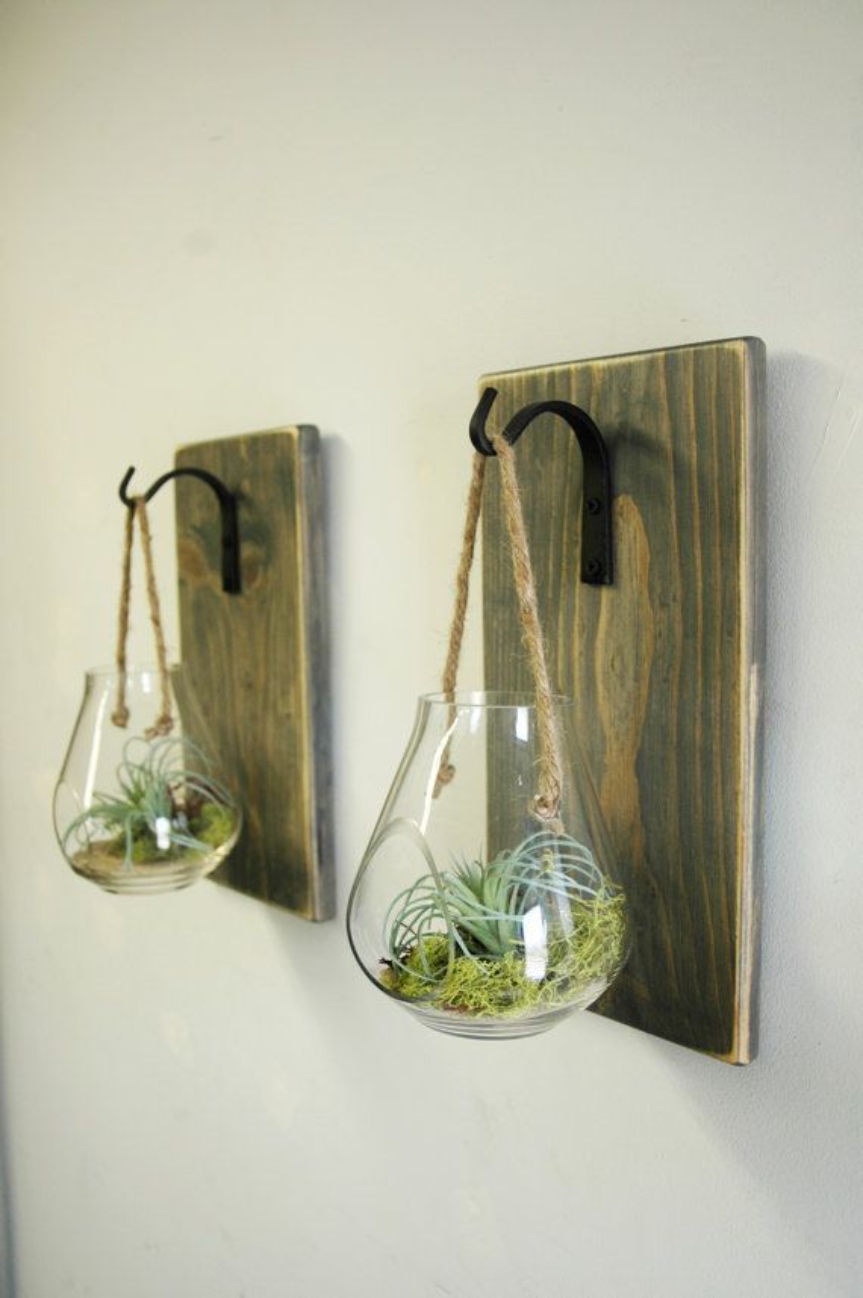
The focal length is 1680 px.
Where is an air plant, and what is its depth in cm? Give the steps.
Position in the image: (506, 928)
Opposite edges: (385, 946), (621, 912)
Size in pixels = √((621 − 385)² + (946 − 912)²) = 238 px
Physical size ≈ 10.4 cm
Depth = focal length × physical size / size in pixels = 1680 × 10.4 / 238 = 73.4 cm
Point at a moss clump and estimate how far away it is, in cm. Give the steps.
Position in the image: (510, 970)
Opposite edges: (386, 988), (623, 946)
Size in pixels = √((623 − 386)² + (988 − 946)²) = 241 px
Physical size ≈ 10.4 cm
Depth = focal length × physical size / size in pixels = 1680 × 10.4 / 241 = 72.5 cm
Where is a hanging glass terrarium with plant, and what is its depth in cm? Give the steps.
Position in the image: (489, 838)
Opposite edges: (485, 1034), (489, 403)
Size in pixels = √((489 − 485)² + (1034 − 403)²) = 631 px
Physical size ≈ 27.7 cm
Depth = focal length × physical size / size in pixels = 1680 × 27.7 / 631 = 73.7 cm
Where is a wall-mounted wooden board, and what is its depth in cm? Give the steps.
Position in the image: (657, 660)
Opposite edges: (627, 357), (700, 1047)
Size in pixels = √((700 − 627)² + (1047 − 357)²) = 694 px
Physical size ≈ 31.8 cm
Depth = focal length × physical size / size in pixels = 1680 × 31.8 / 694 = 77.0 cm
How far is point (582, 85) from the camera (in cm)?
81.4
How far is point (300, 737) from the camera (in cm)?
100.0
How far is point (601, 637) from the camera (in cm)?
79.8
